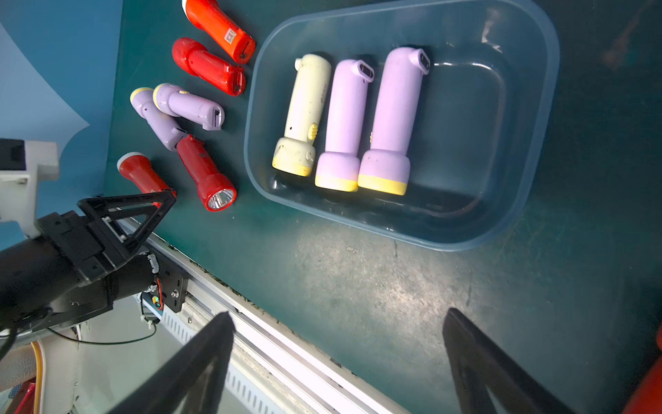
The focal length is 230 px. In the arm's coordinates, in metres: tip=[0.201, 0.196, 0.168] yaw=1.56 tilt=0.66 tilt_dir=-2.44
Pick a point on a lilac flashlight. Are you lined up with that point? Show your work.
Lilac flashlight: pixel (384, 163)
Where the gripper would land if lowered straight down: (402, 253)
Error right in the picture ≈ -0.007 m
Error up in the picture ≈ 0.081 m
Picture right, in the arm's axes = (cos(yaw), sin(yaw)) = (cos(1.56), sin(1.56)) = (0.011, 1.000)
Picture up, in the arm's axes = (-sin(yaw), cos(yaw)) = (-1.000, 0.011)
Move = error right × picture right + error up × picture up = -0.007 × (0.011, 1.000) + 0.081 × (-1.000, 0.011) = (-0.081, -0.006) m
New position = tip + move = (0.201, 0.196) + (-0.081, -0.006) = (0.120, 0.190) m
Distance to move = √((-0.081)² + (-0.006)²) = 0.081 m
Lined up (within 0.02 m)? 0.081 ≥ 0.02, so no
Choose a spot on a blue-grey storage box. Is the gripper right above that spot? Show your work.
Blue-grey storage box: pixel (490, 43)
Where the gripper would land if lowered straight down: (402, 253)
Error right in the picture ≈ 0.073 m
Error up in the picture ≈ 0.167 m
Picture right, in the arm's axes = (cos(yaw), sin(yaw)) = (cos(1.56), sin(1.56)) = (0.011, 1.000)
Picture up, in the arm's axes = (-sin(yaw), cos(yaw)) = (-1.000, 0.011)
Move = error right × picture right + error up × picture up = 0.073 × (0.011, 1.000) + 0.167 × (-1.000, 0.011) = (-0.166, 0.075) m
New position = tip + move = (0.201, 0.196) + (-0.166, 0.075) = (0.035, 0.271) m
Distance to move = √((-0.166)² + 0.075²) = 0.182 m
Lined up (within 0.02 m)? 0.182 ≥ 0.02, so no
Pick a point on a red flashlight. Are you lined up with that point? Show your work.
Red flashlight: pixel (203, 65)
Where the gripper would land if lowered straight down: (402, 253)
Error right in the picture ≈ -0.259 m
Error up in the picture ≈ 0.223 m
Picture right, in the arm's axes = (cos(yaw), sin(yaw)) = (cos(1.56), sin(1.56)) = (0.011, 1.000)
Picture up, in the arm's axes = (-sin(yaw), cos(yaw)) = (-1.000, 0.011)
Move = error right × picture right + error up × picture up = -0.259 × (0.011, 1.000) + 0.223 × (-1.000, 0.011) = (-0.226, -0.257) m
New position = tip + move = (0.201, 0.196) + (-0.226, -0.257) = (-0.025, -0.061) m
Distance to move = √((-0.226)² + (-0.257)²) = 0.342 m
Lined up (within 0.02 m)? 0.342 ≥ 0.02, so no
